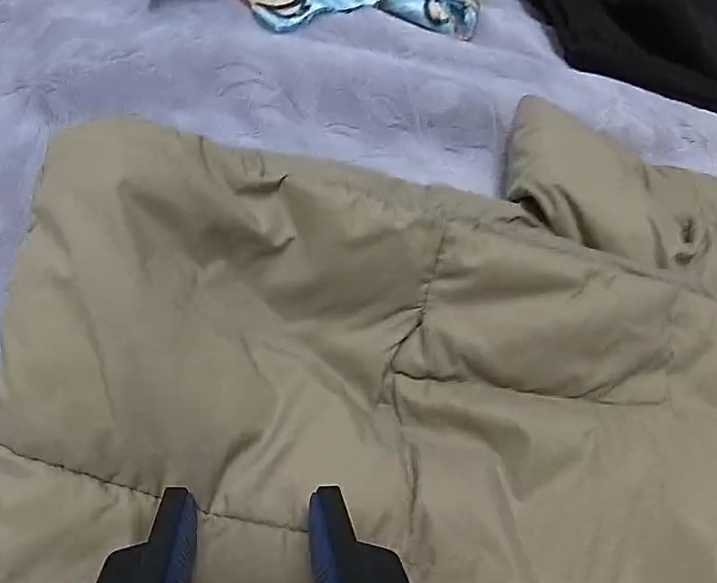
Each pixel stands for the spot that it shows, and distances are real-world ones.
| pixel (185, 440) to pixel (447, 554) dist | 7.7 centimetres. |
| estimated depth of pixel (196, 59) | 27.5 centimetres. |
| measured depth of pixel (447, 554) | 13.5 centimetres. |
